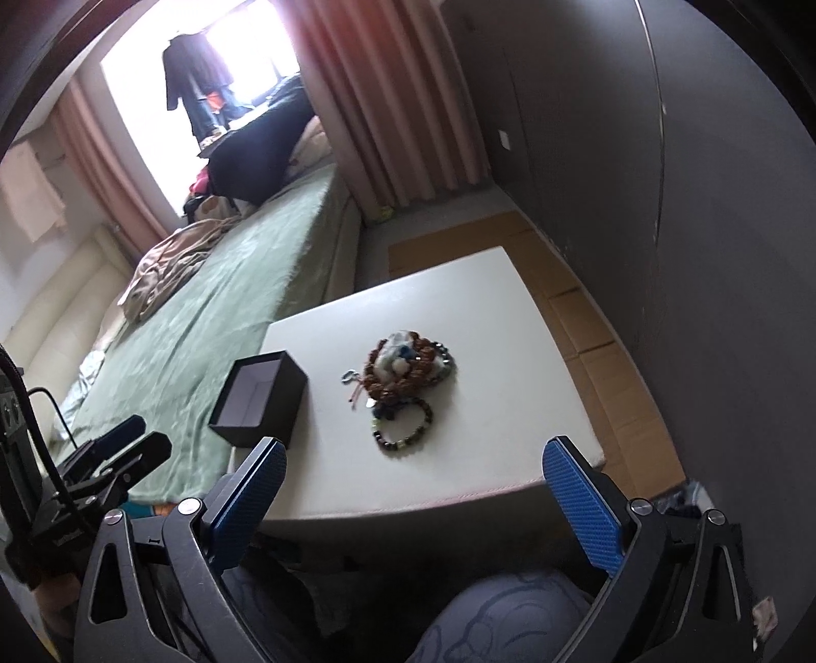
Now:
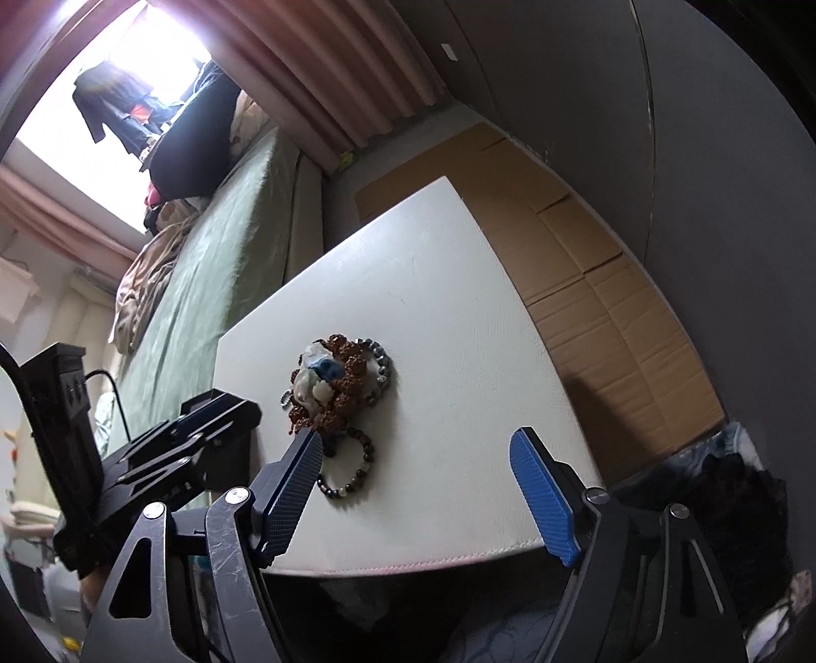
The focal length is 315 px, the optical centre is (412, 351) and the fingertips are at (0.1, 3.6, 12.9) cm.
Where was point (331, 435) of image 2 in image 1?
[397, 401]
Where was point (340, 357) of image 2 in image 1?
[416, 346]
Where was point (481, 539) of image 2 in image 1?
[517, 475]
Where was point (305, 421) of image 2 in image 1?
[378, 385]
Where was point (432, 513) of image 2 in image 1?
[479, 460]
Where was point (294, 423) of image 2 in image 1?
[366, 386]
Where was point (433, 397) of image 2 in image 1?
[485, 387]
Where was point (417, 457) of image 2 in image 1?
[469, 423]
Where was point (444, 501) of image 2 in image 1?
[489, 450]
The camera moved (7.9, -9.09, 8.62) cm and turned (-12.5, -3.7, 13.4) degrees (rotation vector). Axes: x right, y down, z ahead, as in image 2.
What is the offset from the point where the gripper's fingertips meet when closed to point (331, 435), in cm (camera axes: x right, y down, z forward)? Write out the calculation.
Match in image 1: (397, 401)
Lens distortion: small
Corrected for the turn = (397, 401) rotated by (12.5, 3.7, -13.4) degrees = (421, 332)
Parallax in y = 332 - 435 = -103 px
Pixels from centre = 332 - 351 = -19 px
Depth = (focal length * move down - pixels from centre * move ahead) / parallax = (315 * (-9.09) - (-19) * 8.62) / (-103) = (-2863.35 - (-163.78)) / (-103) = -2699.57 / (-103) = 26.2 cm
Right of the camera ~ -7.1 cm
Down from the camera ~ 7.4 cm
From the fingertips = (right, down, depth) - fingertips = (-7.1, 7.4, 26.2) - (0.1, 3.6, 12.9) = (-7.2, 3.8, 13.3) cm
Would the fingertips close on that exact spot? no
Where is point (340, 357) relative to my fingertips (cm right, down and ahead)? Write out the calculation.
Match in image 1: (416, 346)
Lens distortion: small
Corrected for the turn = (416, 346) rotated by (12.5, 3.7, -13.4) degrees = (427, 273)
Parallax in x = 427 - 340 = 87 px
Pixels from centre = 427 - 412 = 15 px
Depth = (focal length * move right - pixels from centre * move ahead) / parallax = (315 * 7.9 - 15 * 8.62) / 87 = (2488.5 - 129.3) / 87 = 2359.2 / 87 = 27.1 cm
Right of the camera = (x - centre x) * depth / focal length = (340 - 412) * 27.1 / 315 = -6.2 cm
Down from the camera = (y - centre y) * depth / focal length = (357 - 351) * 27.1 / 315 = 0.5 cm
From the fingertips = (right, down, depth) - fingertips = (-6.2, 0.5, 27.1) - (0.1, 3.6, 12.9) = (-6.3, -3.1, 14.2) cm
Would the fingertips close on that exact spot? no
